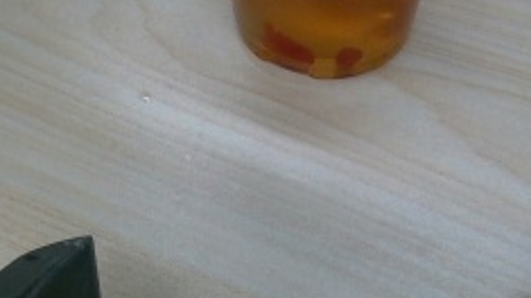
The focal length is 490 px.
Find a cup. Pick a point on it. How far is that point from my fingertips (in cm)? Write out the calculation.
Where the fingertips would meet: pixel (331, 249), depth ≈ 11.2 cm
Cup: pixel (328, 7), depth ≈ 10.9 cm
Forward = object depth − fingertip depth = 10.9 − 11.2 = -0.3 cm
Right of the fingertips ≈ -0.1 cm
Down from the fingertips ≈ -5.4 cm
Distance = √(forward² + right² + down²) = √((-0.3)² + (-0.1)² + (-5.4)²) = 5.4 cm
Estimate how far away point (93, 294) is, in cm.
7.9
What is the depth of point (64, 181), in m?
0.114
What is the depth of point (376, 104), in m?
0.124
